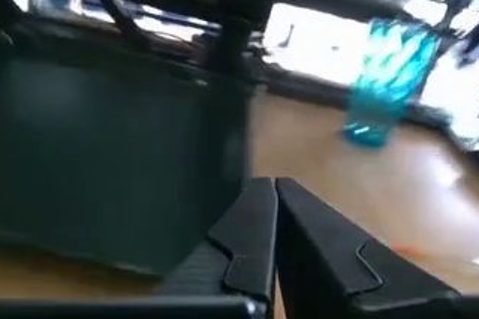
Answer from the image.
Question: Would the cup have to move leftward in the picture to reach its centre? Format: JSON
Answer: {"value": "yes"}

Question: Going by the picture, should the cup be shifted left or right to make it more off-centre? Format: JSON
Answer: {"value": "right"}

